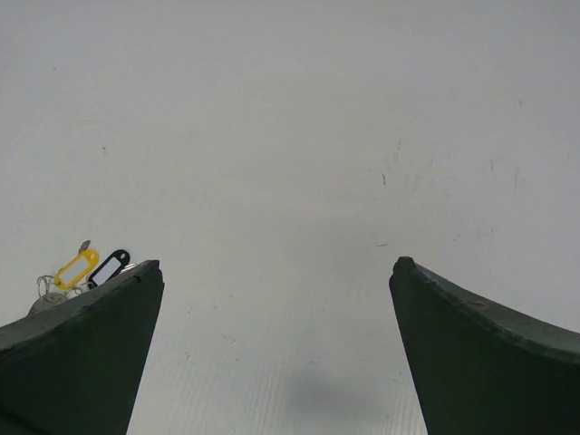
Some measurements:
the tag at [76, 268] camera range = 39.0cm
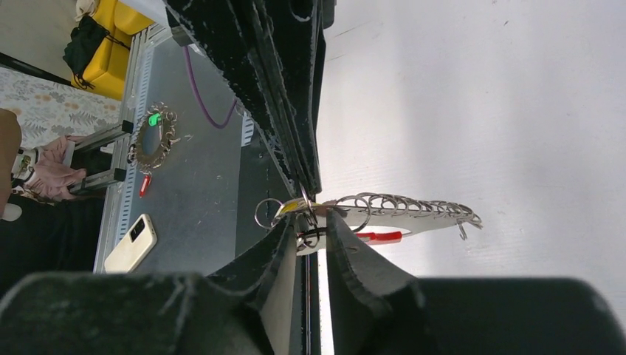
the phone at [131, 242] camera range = 67.7cm
